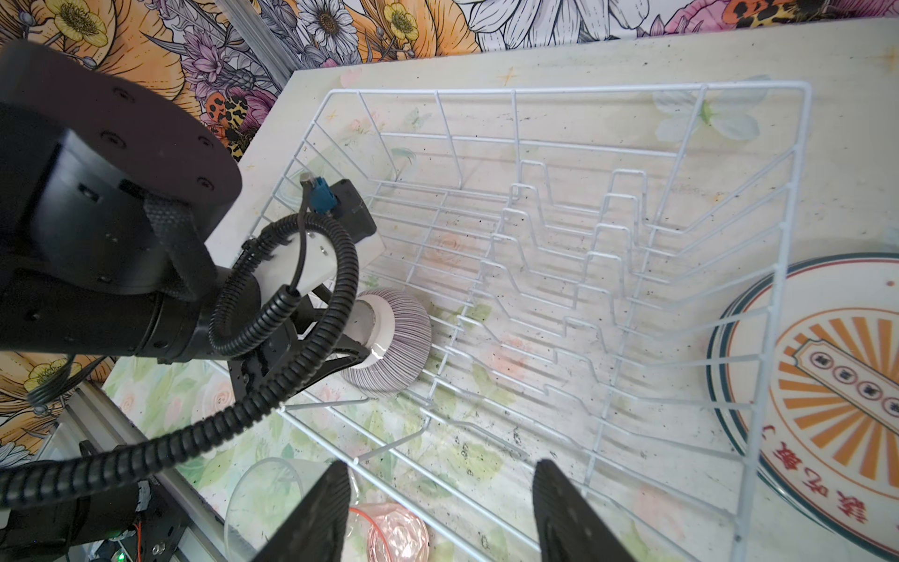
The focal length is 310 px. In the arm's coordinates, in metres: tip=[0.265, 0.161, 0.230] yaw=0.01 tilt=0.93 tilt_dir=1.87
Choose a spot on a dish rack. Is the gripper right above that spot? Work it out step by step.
Dish rack: at (578, 239)
Where the gripper would land: (526, 454)
Offset right in the picture ≈ 0.078 m
Offset up in the picture ≈ 0.197 m
Picture right, in the arm's axes = (cos(yaw), sin(yaw)) = (cos(0.01), sin(0.01)) = (1.000, 0.010)
Picture up, in the arm's axes = (-sin(yaw), cos(yaw)) = (-0.010, 1.000)
Move = offset right * picture right + offset up * picture up = 0.078 * (1.000, 0.010) + 0.197 * (-0.010, 1.000) = (0.076, 0.198) m
Goal = tip + move = (0.265, 0.161) + (0.076, 0.198) = (0.341, 0.359) m
Distance to move = sqrt(0.076^2 + 0.198^2) = 0.212 m
Lined up (within 0.02 m)? 0.212 >= 0.02, so no
